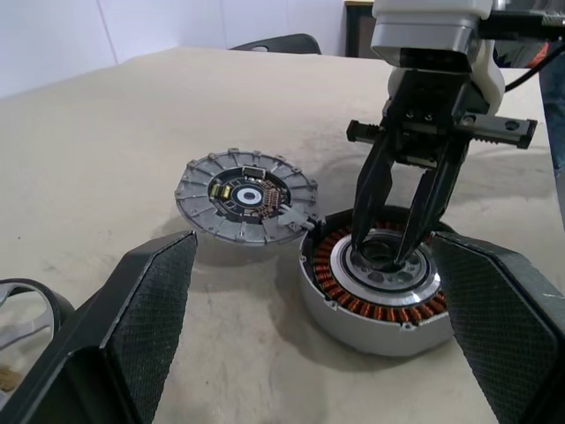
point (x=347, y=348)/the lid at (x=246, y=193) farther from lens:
lid at (x=246, y=193)
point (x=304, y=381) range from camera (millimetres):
157
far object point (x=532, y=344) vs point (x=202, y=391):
point (x=202, y=391)
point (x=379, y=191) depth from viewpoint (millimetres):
196
